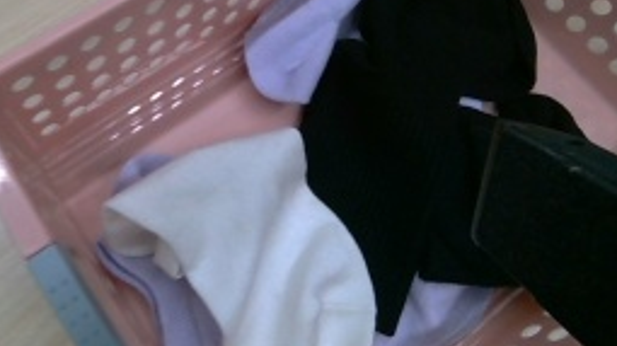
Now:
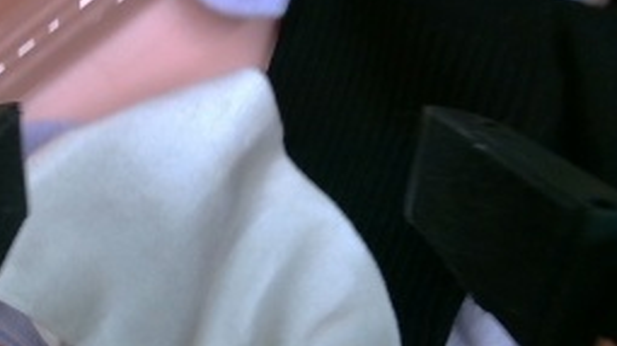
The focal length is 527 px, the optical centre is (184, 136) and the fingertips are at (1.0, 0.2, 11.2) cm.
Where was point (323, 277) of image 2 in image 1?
[328, 255]
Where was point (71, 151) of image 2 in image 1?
[195, 159]
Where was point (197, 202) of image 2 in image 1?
[262, 194]
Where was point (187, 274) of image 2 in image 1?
[253, 237]
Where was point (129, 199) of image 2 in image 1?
[224, 188]
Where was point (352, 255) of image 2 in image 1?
[345, 243]
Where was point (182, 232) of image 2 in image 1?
[253, 211]
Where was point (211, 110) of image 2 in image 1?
[270, 145]
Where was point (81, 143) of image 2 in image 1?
[200, 155]
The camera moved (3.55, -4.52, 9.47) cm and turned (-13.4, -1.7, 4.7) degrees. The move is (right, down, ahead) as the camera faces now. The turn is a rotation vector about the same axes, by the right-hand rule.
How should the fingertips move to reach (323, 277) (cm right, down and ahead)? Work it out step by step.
Same point in image 1: (328, 255)
Lens distortion: small
Without the rotation = (328, 255) rotated by (13.4, 1.7, -4.7) degrees = (346, 118)
Shift in y = 118 − 277 = -159 px
Pixels from centre = 118 − 136 = -18 px
Depth = (focal length × move down − pixels from centre × move ahead) / shift = (527 × (-4.52) − (-18) × 9.47) / (-159) = (-2382.04 − (-170.46)) / (-159) = -2211.58 / (-159) = 13.9 cm
Right of the camera = (x − centre x) × depth / focal length = (323 − 184) × 13.9 / 527 = 3.7 cm
Down from the camera = (y − centre y) × depth / focal length = (277 − 136) × 13.9 / 527 = 3.7 cm
From the fingertips = (right, down, depth) − fingertips = (3.7, 3.7, 13.9) − (1.0, 0.2, 11.2) = (2.7, 3.5, 2.7) cm
Is that point where the fingertips would close? no
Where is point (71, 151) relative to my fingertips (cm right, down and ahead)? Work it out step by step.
Same point in image 1: (195, 159)
Lens distortion: small
Without the rotation = (195, 159) rotated by (13.4, 1.7, -4.7) degrees = (208, 33)
Shift in x = 208 − 71 = 137 px
Pixels from centre = 208 − 184 = 24 px
Depth = (focal length × move right − pixels from centre × move ahead) / shift = (527 × 3.55 − 24 × 9.47) / 137 = (1870.85 − 227.28) / 137 = 1643.57 / 137 = 12.0 cm
Right of the camera = (x − centre x) × depth / focal length = (71 − 184) × 12.0 / 527 = -2.6 cm
Down from the camera = (y − centre y) × depth / focal length = (151 − 136) × 12.0 / 527 = 0.3 cm
From the fingertips = (right, down, depth) − fingertips = (-2.6, 0.3, 12.0) − (1.0, 0.2, 11.2) = (-3.6, 0.1, 0.8) cm
Is that point where the fingertips would close? maybe
